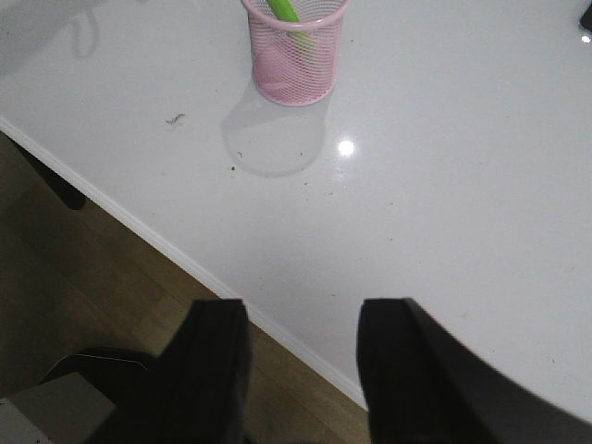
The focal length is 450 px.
Measured from the camera, the closer of the spot at pixel <437, 376> and the spot at pixel <277, 422> is the spot at pixel <437, 376>.
The depth of the spot at pixel <190, 363> is 8.4 cm.
Comparing the spot at pixel <132, 337> with the spot at pixel <166, 112>, the nearer to the camera is the spot at pixel <166, 112>.
Of the spot at pixel <170, 351> and the spot at pixel <354, 400>, the one nearer the lens is the spot at pixel <170, 351>.
Going straight from the spot at pixel <437, 376> to the spot at pixel <166, 112> covers 38.9 cm.
